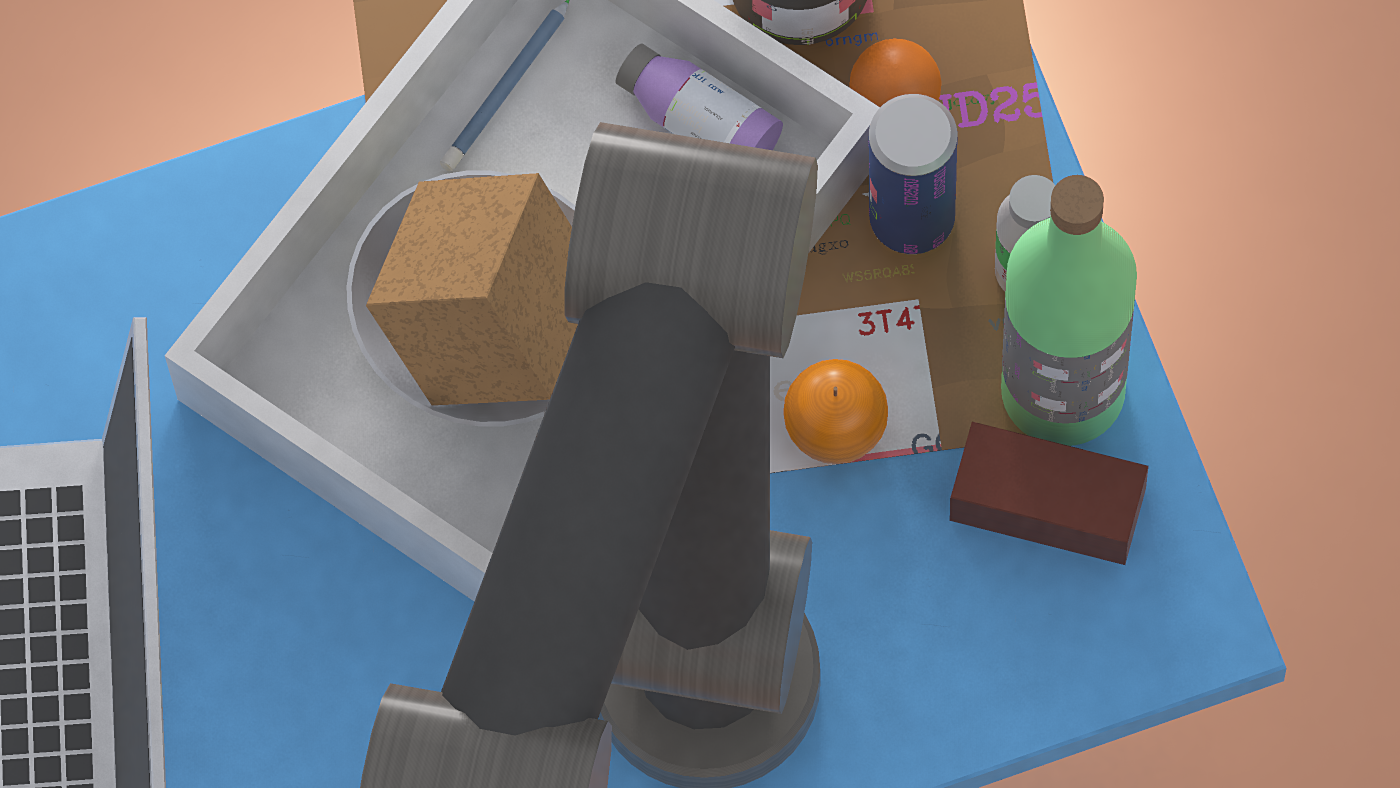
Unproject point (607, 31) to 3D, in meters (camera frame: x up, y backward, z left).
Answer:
(0.226, -3.933, 0.058)

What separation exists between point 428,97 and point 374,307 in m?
0.230

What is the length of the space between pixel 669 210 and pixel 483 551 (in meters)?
0.592

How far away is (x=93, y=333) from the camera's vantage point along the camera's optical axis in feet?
12.713

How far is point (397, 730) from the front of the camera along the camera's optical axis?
3.154 meters

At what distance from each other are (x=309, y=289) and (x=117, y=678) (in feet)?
0.952

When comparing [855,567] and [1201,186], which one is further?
[1201,186]

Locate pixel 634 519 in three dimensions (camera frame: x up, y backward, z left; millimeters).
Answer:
(-63, -3181, 33)

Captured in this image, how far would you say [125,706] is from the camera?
3.695 meters

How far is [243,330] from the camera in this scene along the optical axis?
12.623ft

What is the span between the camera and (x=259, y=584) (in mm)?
3814

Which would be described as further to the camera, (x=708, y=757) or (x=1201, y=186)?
(x=1201, y=186)

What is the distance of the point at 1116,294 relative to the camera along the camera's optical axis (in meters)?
3.648

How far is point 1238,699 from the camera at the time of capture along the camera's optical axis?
4.644 meters

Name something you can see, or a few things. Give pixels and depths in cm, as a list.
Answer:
- bottle (1068, 320): 364.8 cm
- box (1048, 493): 377.5 cm

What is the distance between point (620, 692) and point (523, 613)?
0.584m

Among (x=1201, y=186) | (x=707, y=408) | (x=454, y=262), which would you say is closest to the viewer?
(x=707, y=408)

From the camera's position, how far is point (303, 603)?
149.96 inches
